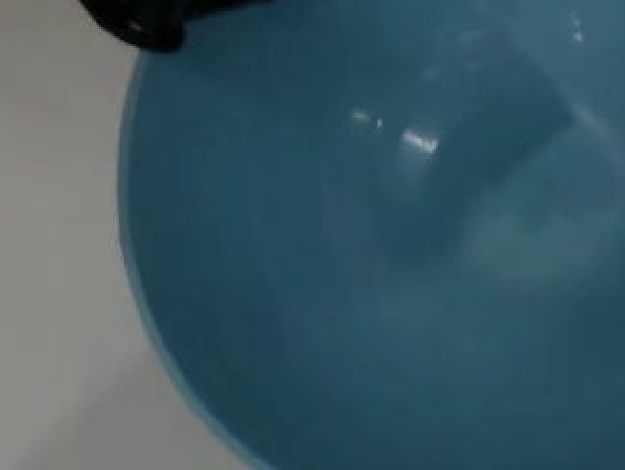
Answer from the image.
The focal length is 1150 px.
Euclidean distance the spot at (71, 48) to the bowl at (568, 339) - 25.9 centimetres
depth order the spot at (90, 186) vs the bowl at (568, 339) - farther - the spot at (90, 186)
the spot at (446, 79) or the spot at (104, 180) nearer camera - the spot at (446, 79)
measured depth of the spot at (603, 245) - 30.1 centimetres
nearer to lens (the spot at (488, 436) / the spot at (71, 48)) - the spot at (488, 436)
